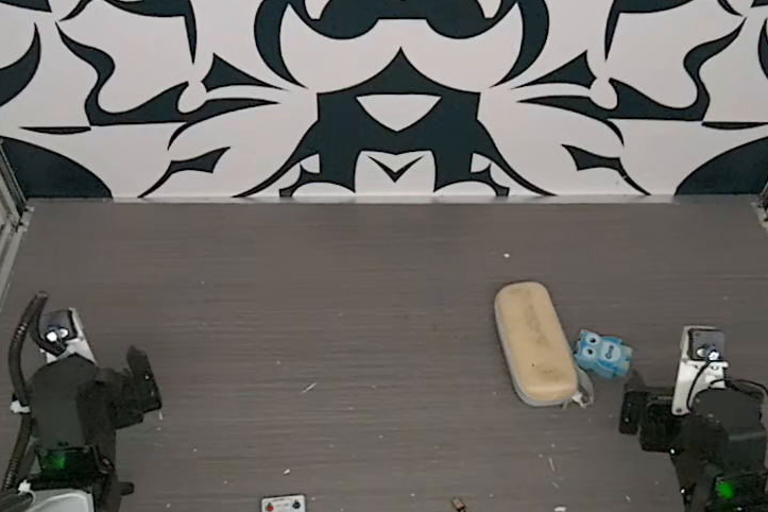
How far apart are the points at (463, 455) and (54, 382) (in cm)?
48.1
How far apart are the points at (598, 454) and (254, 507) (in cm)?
41.2
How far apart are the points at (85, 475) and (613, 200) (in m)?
0.897
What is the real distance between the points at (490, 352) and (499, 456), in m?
0.158
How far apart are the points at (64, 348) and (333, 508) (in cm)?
35.3
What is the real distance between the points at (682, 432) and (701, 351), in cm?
8.4
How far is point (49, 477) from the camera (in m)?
0.718
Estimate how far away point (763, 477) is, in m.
0.712
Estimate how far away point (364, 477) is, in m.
0.946
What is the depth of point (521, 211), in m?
1.269
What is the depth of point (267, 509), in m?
0.905
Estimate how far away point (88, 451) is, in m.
0.711
